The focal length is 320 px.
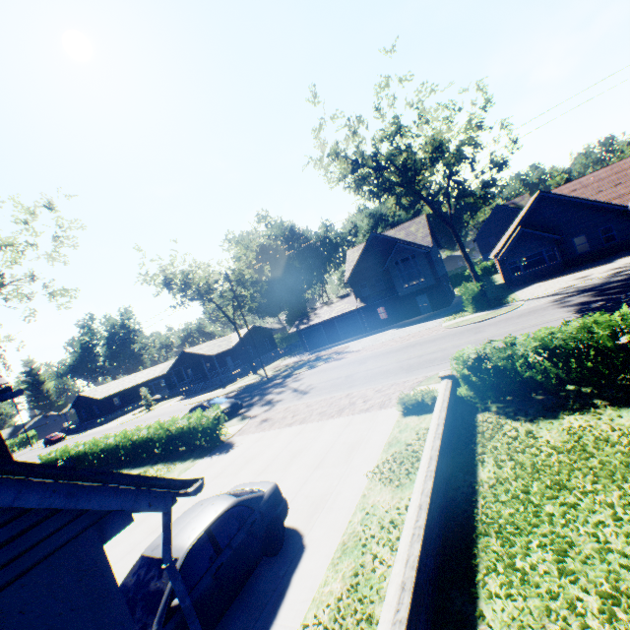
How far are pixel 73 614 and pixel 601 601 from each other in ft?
19.9

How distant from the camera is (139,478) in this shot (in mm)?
3398

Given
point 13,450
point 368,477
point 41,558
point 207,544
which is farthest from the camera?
point 13,450

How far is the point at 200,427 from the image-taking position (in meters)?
17.1

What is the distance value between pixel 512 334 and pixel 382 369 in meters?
7.20

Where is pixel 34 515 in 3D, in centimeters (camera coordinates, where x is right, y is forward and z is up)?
(-268, 301, -191)

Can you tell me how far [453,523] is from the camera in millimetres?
6094

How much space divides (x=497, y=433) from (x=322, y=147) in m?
25.3

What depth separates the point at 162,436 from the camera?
18781mm

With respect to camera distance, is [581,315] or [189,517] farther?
[581,315]

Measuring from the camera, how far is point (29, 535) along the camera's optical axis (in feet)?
9.63

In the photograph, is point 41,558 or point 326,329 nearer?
point 41,558

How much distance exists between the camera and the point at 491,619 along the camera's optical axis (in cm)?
429

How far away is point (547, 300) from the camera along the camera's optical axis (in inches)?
806

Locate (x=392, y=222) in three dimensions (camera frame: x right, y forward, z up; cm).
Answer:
(1682, 6856, 2003)

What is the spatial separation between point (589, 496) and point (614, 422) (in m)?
2.67

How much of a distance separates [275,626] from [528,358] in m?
9.60

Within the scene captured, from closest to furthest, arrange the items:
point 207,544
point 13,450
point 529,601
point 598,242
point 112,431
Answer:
point 529,601 < point 207,544 < point 598,242 < point 112,431 < point 13,450

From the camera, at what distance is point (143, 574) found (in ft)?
18.9

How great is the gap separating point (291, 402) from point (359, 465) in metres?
10.9

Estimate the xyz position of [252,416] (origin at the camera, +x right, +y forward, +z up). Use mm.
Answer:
(-3984, 20078, -6494)

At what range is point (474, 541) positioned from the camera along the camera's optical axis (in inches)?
218
